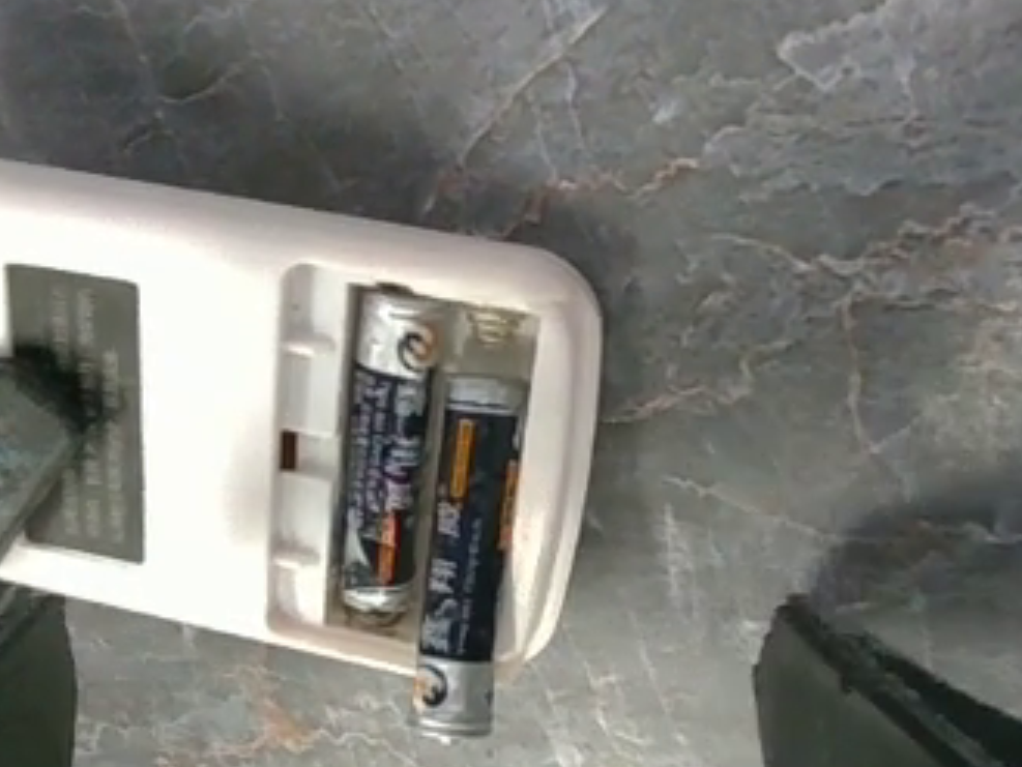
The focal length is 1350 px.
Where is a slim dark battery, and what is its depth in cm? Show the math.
Position in the image: (479, 426)
Edge pixels: (449, 737), (485, 376)
Span in pixels = √((485 - 449)² + (737 - 376)²) = 363 px
Actual span ≈ 4.3 cm
Distance = focal length · actual span / span in pixels = 1350 · 4.3 / 363 = 16.0 cm
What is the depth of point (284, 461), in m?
0.158
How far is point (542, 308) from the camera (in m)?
0.145
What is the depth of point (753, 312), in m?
0.142
